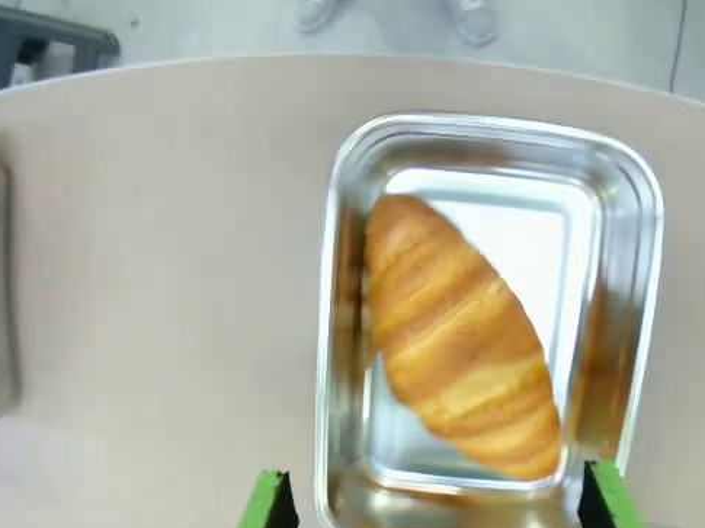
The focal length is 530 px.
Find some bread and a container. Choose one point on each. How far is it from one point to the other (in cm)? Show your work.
Bread: at (461, 332), depth ≈ 20.5 cm
Container: at (340, 341), depth ≈ 21.6 cm
Gap in the image plane ≈ 4.9 cm
Depth gap = 21.6 − 20.5 = 1.1 cm
Total distance = √(gap in the image plane² + depth gap²) = √(4.9² + 1.1²) = 5.0 cm
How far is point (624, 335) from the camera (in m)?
0.207
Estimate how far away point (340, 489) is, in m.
0.233
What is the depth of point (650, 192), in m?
0.180
